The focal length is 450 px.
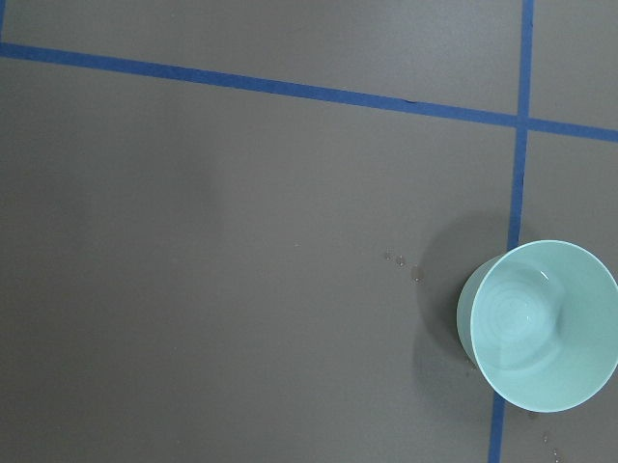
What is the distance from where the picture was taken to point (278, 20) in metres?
0.341

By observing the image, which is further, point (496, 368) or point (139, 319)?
point (496, 368)

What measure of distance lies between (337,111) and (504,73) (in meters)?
0.143

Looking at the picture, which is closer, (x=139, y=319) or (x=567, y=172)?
(x=139, y=319)

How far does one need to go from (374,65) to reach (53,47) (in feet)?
0.774

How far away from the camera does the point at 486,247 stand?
357 mm

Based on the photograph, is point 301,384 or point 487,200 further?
point 487,200

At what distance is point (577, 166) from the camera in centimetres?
37.0

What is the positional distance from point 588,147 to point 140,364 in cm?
39.3

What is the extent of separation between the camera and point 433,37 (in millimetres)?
356

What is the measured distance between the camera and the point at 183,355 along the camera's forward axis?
12.79 inches

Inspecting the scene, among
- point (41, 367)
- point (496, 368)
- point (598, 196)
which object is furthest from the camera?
point (598, 196)

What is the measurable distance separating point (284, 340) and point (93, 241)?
0.510 ft

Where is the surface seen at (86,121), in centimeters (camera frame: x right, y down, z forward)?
(-16.0, -8.1, 32.2)

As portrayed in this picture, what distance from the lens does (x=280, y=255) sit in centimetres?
33.6

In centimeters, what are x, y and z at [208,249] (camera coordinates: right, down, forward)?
(-7.4, 1.2, 32.9)

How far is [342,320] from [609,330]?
0.646 ft

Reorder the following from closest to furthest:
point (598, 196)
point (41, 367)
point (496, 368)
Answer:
1. point (41, 367)
2. point (496, 368)
3. point (598, 196)

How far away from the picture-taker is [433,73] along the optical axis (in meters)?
0.356

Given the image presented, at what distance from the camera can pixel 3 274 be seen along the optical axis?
0.312 meters

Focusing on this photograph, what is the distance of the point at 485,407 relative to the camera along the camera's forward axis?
0.353 meters

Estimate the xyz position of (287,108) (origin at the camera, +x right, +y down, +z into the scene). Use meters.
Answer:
(-0.016, -0.095, 0.340)

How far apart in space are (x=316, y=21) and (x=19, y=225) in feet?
0.864
